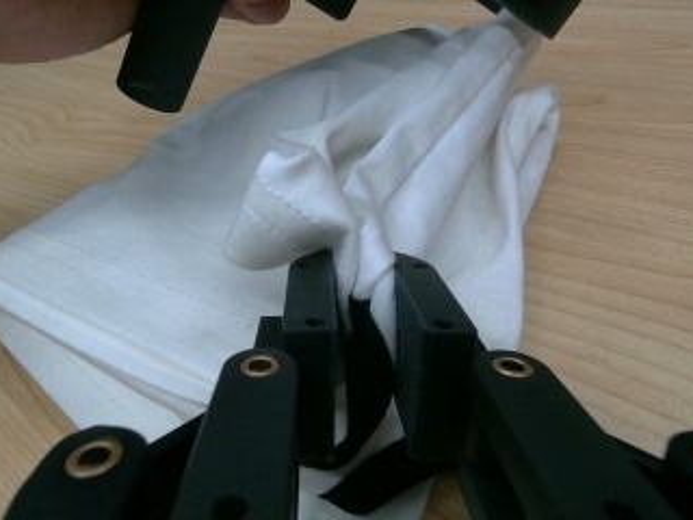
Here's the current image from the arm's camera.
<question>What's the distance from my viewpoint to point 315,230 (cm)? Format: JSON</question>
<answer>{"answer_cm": 10.4}</answer>
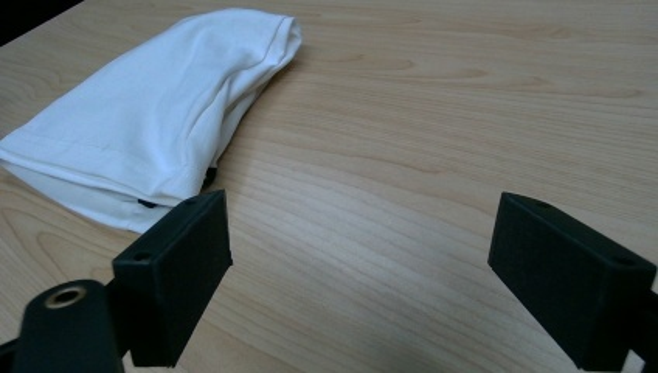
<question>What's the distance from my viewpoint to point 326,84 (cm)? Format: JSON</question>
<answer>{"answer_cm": 25.2}</answer>
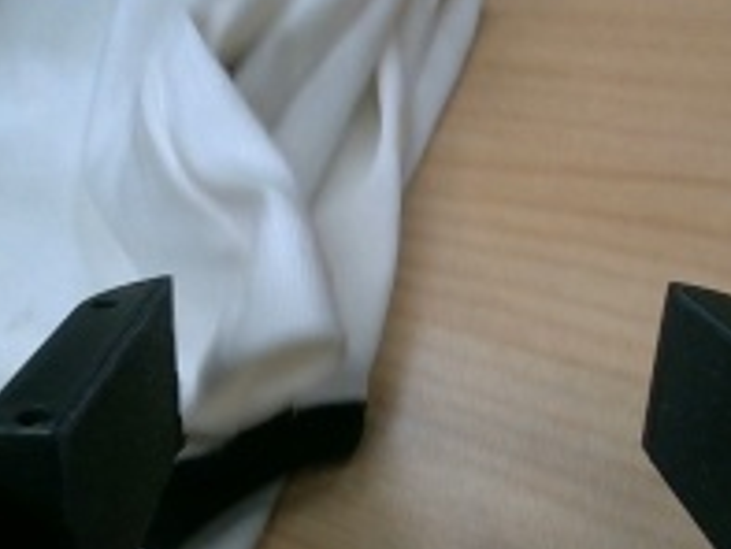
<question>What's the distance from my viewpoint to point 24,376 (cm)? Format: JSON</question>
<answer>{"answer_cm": 7.4}</answer>
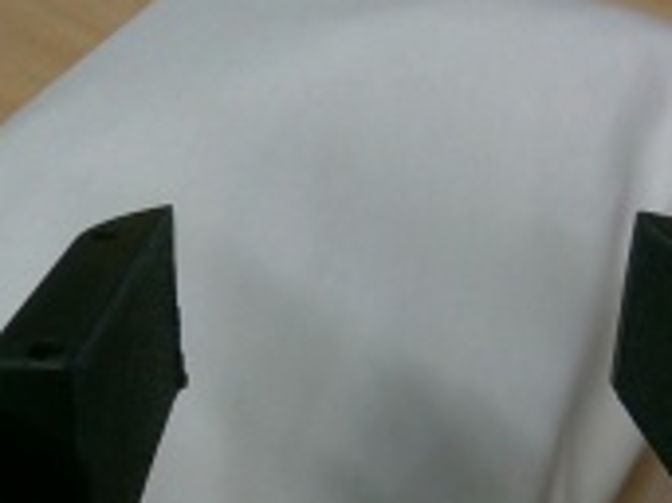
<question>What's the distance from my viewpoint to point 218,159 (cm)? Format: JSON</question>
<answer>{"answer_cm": 16.8}</answer>
